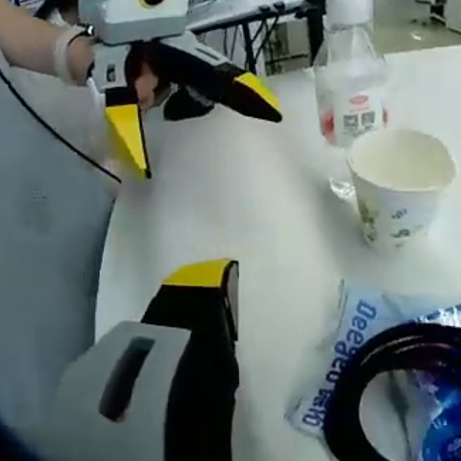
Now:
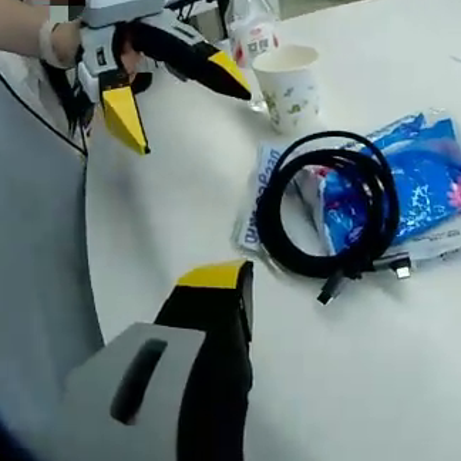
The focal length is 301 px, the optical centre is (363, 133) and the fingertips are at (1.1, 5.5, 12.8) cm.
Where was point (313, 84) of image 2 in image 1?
[434, 206]
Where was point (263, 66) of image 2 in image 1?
[371, 173]
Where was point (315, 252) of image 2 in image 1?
[394, 458]
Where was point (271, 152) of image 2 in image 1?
[358, 305]
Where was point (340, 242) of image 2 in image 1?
[435, 455]
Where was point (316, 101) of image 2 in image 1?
[432, 222]
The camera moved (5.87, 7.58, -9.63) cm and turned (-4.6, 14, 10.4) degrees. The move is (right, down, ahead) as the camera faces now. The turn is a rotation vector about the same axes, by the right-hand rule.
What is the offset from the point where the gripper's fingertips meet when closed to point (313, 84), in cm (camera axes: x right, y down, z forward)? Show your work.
Match in image 1: (434, 206)
Lens distortion: small
Corrected for the turn = (434, 206) rotated by (4.6, -14, -10.4) degrees = (368, 172)
Parallax in y = 172 - 84 = 88 px
Pixels from centre = 172 - 133 = 39 px
Depth = (focal length × move down - pixels from centre × move ahead) / parallax = (301 × 7.58 - 39 × (-9.63)) / 88 = (2281.58 - (-375.57)) / 88 = 2657.15 / 88 = 30.2 cm
Right of the camera = (x - centre x) × depth / focal length = (313 - 363) × 30.2 / 301 = -5.0 cm
Down from the camera = (y - centre y) × depth / focal length = (84 - 133) × 30.2 / 301 = -4.9 cm
Offset = (right, down, depth) - fingertips = (-5.0, -4.9, 30.2) - (1.1, 5.5, 12.8) = (-6.1, -10.4, 17.4) cm
Is that point where the fingertips would close? no
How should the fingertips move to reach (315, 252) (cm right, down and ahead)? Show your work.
Match in image 1: (394, 458)
Lens distortion: too large to triangulate
Estimated depth ≈ 19.8 cm
Right of the camera ≈ -3.4 cm
Down from the camera ≈ 8.4 cm
Offset = (right, down, depth) - fingertips = (-3.4, 8.4, 19.8) - (1.1, 5.5, 12.8) = (-4.5, 2.9, 7.0) cm
Is that point where the fingertips would close? no
